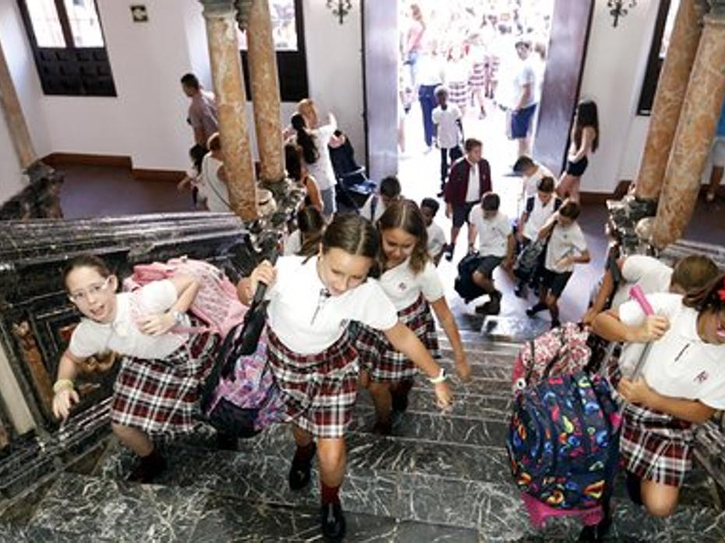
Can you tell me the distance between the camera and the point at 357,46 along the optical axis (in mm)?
8690

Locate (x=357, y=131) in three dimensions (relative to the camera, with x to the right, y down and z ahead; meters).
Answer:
(-0.08, -2.15, 9.17)

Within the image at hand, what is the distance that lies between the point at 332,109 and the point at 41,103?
4.96 metres

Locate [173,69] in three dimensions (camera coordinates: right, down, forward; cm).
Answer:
(-274, -294, 884)

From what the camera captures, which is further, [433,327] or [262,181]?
[262,181]

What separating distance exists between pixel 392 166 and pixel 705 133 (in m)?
5.78

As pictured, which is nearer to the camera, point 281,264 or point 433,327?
point 281,264

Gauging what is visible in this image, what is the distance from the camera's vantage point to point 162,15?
28.0 feet

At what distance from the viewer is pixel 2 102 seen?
6.89 meters

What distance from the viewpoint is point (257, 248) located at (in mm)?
5094

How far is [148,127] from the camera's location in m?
9.56

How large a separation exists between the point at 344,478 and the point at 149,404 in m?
0.95

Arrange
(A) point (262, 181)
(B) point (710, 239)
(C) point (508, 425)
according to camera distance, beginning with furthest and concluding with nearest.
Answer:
(B) point (710, 239) → (A) point (262, 181) → (C) point (508, 425)

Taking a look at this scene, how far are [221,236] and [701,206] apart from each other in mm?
7155

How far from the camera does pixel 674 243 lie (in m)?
4.10

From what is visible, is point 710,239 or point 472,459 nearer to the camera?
point 472,459

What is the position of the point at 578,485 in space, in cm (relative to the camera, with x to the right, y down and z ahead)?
(85, 84, 233)

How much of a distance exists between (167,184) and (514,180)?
551 centimetres

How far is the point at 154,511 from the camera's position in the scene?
8.31ft

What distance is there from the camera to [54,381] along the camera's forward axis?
2.79m

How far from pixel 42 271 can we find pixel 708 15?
3972mm

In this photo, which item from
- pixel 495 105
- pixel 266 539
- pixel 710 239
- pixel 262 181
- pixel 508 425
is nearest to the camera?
pixel 266 539

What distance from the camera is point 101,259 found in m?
2.87
